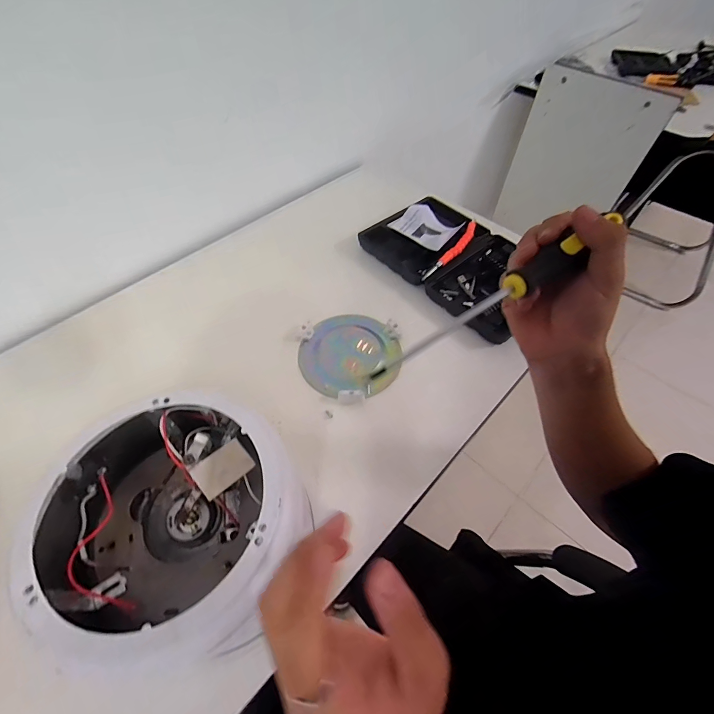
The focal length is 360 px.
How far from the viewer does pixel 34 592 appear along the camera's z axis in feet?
0.794

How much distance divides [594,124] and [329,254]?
37.14 inches

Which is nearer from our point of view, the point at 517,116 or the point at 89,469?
the point at 89,469

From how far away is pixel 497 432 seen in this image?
109.5 cm

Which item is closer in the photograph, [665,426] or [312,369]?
[312,369]

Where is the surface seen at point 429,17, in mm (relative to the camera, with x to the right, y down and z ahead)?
(213, -1000, 1069)

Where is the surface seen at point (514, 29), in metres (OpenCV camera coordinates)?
(0.450, -0.940, 1.041)

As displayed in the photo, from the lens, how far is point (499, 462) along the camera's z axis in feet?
3.730

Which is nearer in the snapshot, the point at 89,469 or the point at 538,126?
the point at 89,469

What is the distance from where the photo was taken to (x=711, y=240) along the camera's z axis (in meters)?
1.301

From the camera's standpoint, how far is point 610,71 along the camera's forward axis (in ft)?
3.877

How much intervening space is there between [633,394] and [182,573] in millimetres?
1721

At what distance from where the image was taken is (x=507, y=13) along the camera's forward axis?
1.019 meters

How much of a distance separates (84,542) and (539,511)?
117.4 cm

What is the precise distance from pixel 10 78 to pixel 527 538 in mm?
1817

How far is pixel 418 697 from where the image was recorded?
0.593 feet

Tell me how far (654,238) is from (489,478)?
54.51 inches

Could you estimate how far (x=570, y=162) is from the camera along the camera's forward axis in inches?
45.13

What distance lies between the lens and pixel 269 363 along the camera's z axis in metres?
0.567

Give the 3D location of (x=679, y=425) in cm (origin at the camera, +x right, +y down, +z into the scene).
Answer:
(125.8, 26.8, 141.6)

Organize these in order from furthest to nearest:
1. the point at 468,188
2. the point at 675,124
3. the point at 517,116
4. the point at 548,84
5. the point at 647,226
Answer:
the point at 647,226 → the point at 468,188 → the point at 517,116 → the point at 548,84 → the point at 675,124

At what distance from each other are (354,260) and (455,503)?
0.960 meters

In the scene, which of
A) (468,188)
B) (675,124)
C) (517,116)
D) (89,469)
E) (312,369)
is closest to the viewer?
(89,469)
